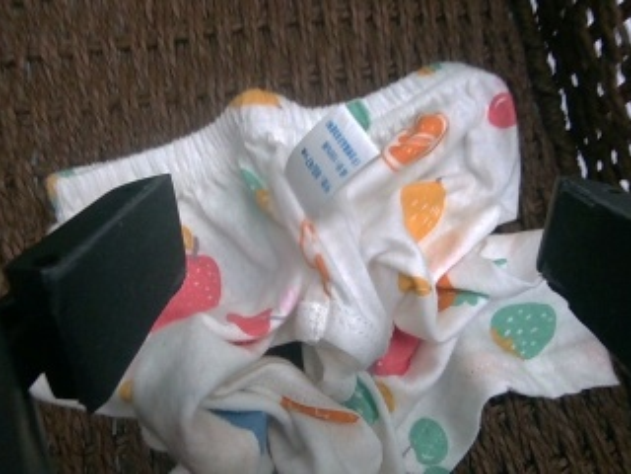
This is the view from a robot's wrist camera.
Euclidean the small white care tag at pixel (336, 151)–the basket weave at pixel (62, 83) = 5.0 inches.
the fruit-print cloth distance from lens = 5.5 inches.
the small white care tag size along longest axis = 1.0 inches.
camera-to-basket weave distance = 6.6 inches.
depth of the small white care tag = 4.4 inches.
